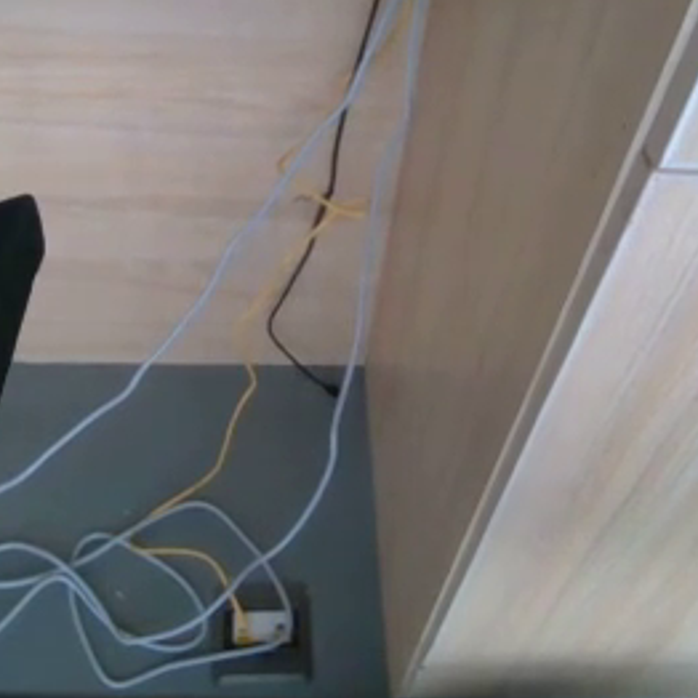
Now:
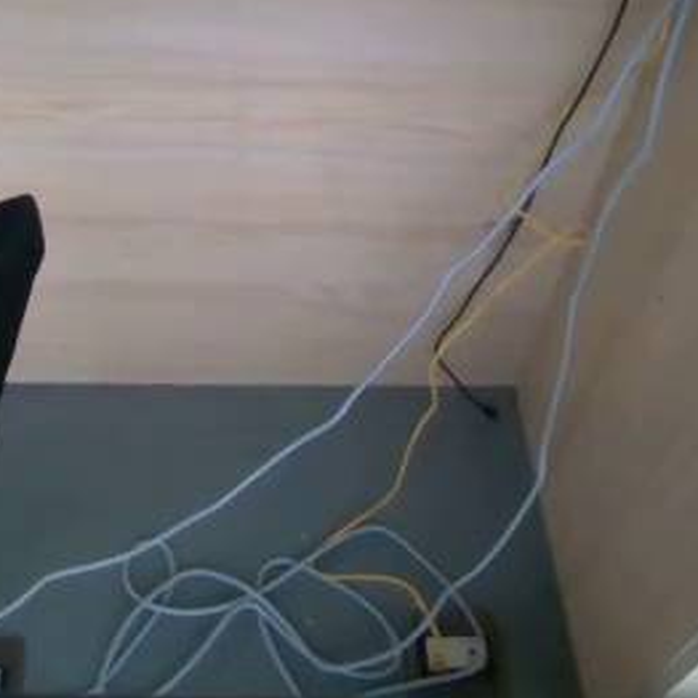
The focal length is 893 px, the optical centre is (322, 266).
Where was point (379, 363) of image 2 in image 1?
[221, 342]
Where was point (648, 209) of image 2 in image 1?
[419, 180]
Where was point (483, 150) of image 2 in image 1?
[276, 123]
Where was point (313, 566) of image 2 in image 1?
[129, 540]
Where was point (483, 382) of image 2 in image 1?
[324, 360]
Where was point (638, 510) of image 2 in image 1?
[412, 484]
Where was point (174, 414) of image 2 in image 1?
[17, 389]
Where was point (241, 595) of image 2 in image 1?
[51, 568]
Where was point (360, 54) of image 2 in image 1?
[129, 25]
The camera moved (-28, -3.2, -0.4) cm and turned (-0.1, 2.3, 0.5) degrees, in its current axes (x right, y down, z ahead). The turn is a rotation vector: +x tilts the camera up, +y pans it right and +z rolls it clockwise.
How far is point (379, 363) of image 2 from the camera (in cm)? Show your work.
In image 1: (221, 342)
Lens distortion: small
With the camera's turn undone = (221, 342) rotated by (0.1, -2.3, -0.5) degrees = (185, 342)
Shift in x = 185 - 379 = -194 px
Pixels from centre = 185 - 322 = -137 px
Depth = (focal length * move right - pixels from centre * move ahead) / shift = (893 * (-28) - (-137) * (-0.4)) / (-194) = (-25004 - 54.8) / (-194) = -25058.8 / (-194) = 129.2 cm
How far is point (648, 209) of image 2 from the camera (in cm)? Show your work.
In image 1: (419, 180)
Lens distortion: small
With the camera's turn undone = (419, 180) rotated by (0.1, -2.3, -0.5) degrees = (382, 178)
Shift in x = 382 - 648 = -266 px
Pixels from centre = 382 - 322 = 60 px
Depth = (focal length * move right - pixels from centre * move ahead) / shift = (893 * (-28) - 60 * (-0.4)) / (-266) = (-25004 - (-24)) / (-266) = -24980 / (-266) = 93.9 cm
